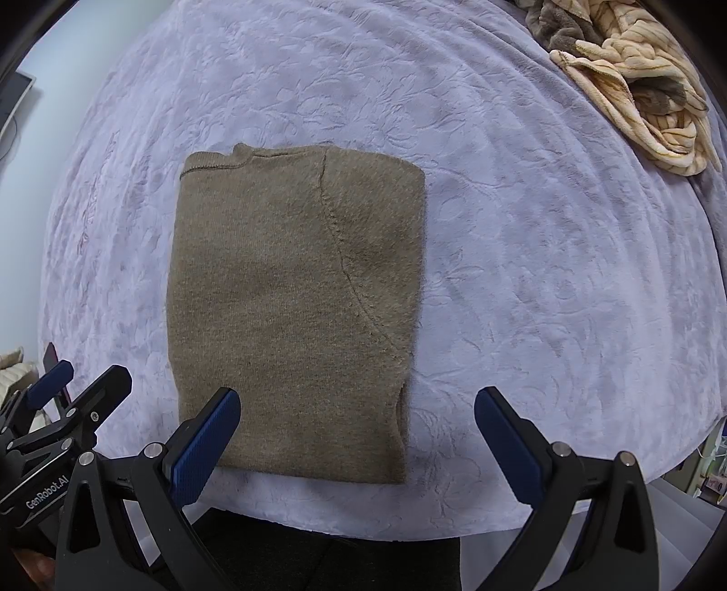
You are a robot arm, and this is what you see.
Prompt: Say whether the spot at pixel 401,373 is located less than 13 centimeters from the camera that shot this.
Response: no

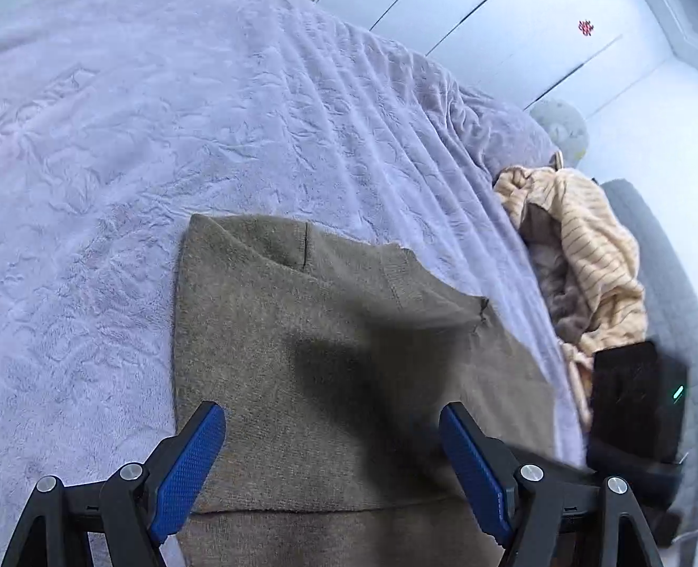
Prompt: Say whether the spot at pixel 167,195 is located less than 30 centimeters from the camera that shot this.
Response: yes

